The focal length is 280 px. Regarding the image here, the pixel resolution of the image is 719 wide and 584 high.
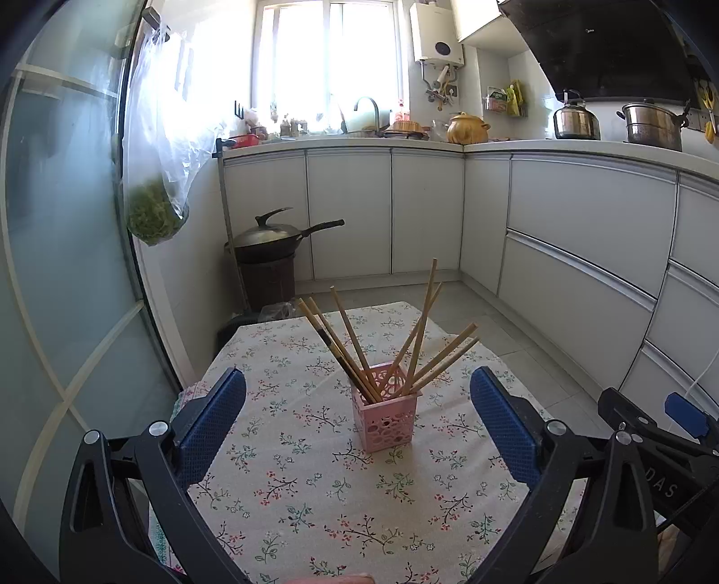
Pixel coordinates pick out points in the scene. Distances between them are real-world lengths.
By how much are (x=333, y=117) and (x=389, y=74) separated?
55.5 cm

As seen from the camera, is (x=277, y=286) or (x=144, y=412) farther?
(x=277, y=286)

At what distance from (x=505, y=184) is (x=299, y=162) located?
2.989 ft

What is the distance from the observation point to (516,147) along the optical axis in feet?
2.72

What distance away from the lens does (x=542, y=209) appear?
2.615 ft

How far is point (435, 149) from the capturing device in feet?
3.98

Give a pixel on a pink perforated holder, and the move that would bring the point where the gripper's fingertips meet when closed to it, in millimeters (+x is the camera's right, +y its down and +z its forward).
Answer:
(386, 413), offset (32, 107, 178)

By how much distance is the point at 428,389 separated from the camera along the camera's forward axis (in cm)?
44.9

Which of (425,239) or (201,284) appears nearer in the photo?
(201,284)

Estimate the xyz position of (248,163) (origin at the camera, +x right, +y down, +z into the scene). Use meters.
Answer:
(-0.514, -0.600, 1.106)

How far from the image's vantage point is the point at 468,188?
127.3cm

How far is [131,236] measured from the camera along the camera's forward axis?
1.104 ft

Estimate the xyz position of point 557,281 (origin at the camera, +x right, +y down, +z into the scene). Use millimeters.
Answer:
(677, -41, 771)

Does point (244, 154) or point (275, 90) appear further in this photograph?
point (275, 90)

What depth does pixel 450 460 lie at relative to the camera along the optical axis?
0.31 m

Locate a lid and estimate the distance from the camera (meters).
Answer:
(274, 233), 1.011 meters

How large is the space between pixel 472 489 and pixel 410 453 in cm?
10.2

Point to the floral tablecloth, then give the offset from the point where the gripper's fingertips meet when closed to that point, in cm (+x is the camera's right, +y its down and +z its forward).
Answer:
[315,503], offset (-5.4, 21.9, 13.1)

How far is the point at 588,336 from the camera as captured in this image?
2.087 ft

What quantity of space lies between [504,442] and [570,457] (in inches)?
1.15
